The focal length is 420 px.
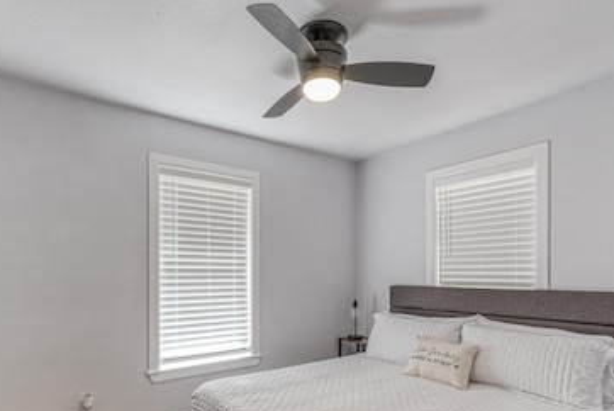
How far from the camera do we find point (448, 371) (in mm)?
2577

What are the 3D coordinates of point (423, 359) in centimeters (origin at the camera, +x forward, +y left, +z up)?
(273, -77, -103)

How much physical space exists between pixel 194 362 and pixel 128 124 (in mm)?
1872

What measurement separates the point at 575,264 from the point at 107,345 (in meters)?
3.23

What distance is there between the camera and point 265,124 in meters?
3.52

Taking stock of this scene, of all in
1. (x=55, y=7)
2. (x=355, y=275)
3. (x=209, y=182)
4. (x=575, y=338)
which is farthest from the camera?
(x=355, y=275)

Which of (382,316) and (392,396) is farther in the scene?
(382,316)

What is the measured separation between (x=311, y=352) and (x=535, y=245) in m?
2.14

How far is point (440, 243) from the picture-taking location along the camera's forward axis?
12.2ft

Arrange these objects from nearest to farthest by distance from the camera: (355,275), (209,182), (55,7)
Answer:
1. (55,7)
2. (209,182)
3. (355,275)

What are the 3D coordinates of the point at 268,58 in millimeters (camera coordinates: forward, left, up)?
(2505, 223, 791)

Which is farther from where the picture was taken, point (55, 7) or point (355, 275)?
point (355, 275)

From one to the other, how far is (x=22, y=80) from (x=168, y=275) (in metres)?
1.57

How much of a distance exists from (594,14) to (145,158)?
2.78 m

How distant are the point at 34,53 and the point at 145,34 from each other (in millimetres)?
697

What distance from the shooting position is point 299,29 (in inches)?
78.4

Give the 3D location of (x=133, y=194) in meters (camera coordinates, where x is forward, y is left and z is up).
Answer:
(3.07, 1.27, 0.06)

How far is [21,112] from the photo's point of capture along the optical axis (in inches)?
106

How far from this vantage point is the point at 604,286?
107 inches

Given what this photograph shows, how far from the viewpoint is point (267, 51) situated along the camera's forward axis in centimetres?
244

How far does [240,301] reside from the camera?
142 inches

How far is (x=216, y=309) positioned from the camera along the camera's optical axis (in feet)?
11.3

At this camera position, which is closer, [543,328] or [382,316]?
[543,328]
